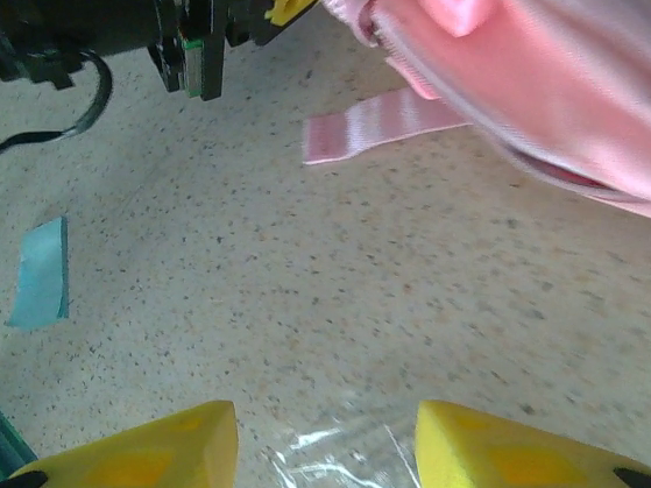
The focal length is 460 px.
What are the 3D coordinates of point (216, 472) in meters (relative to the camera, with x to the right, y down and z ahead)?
(-0.019, 0.040, 0.077)

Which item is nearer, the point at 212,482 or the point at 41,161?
the point at 212,482

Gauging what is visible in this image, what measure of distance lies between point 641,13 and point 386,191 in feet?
0.395

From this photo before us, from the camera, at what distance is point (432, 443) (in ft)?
0.262

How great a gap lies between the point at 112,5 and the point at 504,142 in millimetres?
134

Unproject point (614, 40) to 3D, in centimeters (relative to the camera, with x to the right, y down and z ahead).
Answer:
(7.4, -5.2, 11.7)

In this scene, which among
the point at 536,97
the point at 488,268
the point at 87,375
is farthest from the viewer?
the point at 87,375

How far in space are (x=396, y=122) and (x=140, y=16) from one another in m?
0.122

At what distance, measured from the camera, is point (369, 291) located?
0.214 m

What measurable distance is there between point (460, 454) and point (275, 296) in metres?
0.177

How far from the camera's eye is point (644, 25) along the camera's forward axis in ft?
0.373

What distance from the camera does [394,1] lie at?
0.534 ft

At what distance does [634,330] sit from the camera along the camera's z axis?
0.164 m

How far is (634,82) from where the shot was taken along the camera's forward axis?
117mm

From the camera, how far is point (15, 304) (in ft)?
1.122

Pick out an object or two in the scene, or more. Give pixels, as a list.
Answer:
- clear plastic packet [340,483]

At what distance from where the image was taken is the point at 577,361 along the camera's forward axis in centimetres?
17.0
